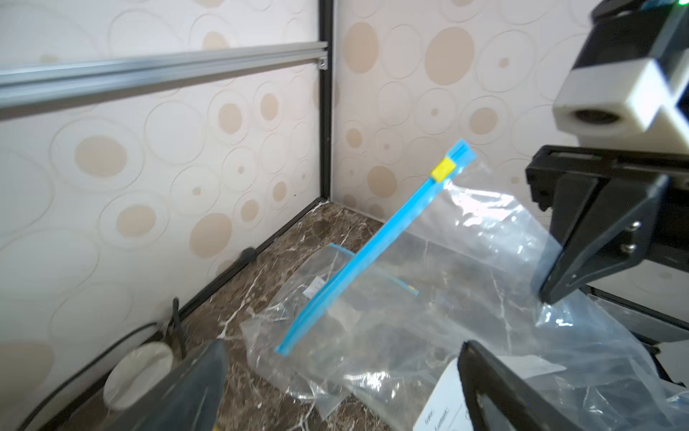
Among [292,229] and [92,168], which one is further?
[292,229]

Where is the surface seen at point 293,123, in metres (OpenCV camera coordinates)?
(-0.135, -0.241, 0.679)

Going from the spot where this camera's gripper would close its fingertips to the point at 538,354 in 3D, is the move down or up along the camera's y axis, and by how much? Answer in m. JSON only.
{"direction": "down", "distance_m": 0.042}

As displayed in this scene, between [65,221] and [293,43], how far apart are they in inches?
20.46

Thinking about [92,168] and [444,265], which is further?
[92,168]

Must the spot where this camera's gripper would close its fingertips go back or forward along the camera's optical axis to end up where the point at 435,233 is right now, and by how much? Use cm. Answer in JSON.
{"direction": "forward", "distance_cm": 7.2}

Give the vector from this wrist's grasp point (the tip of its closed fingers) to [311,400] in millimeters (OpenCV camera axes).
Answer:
(-51, 244, 312)

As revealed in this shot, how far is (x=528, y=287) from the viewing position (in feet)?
0.53

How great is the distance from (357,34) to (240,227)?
559 mm

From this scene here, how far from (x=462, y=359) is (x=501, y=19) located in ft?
2.03

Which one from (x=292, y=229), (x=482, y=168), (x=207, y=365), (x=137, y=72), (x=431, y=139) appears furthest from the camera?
(x=292, y=229)

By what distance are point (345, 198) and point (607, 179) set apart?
77.3 cm

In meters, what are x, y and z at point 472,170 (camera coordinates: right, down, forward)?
(0.084, -0.027, 0.154)

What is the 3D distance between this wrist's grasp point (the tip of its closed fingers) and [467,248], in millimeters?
114

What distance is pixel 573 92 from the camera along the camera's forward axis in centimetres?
12.3

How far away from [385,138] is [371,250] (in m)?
0.60

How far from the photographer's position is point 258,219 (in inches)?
26.82

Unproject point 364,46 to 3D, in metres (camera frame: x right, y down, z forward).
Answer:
(0.061, -0.409, 0.627)

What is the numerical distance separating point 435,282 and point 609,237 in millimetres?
104

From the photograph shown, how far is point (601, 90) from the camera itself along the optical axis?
11.4 cm

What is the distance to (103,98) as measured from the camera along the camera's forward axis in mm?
335

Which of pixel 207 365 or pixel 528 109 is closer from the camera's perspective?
pixel 207 365

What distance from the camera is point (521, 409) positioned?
64 mm

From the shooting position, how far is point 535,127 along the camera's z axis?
1.717 ft

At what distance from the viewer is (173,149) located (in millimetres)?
436

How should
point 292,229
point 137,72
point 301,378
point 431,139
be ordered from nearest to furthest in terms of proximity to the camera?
point 137,72
point 301,378
point 431,139
point 292,229

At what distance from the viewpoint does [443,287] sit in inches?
6.83
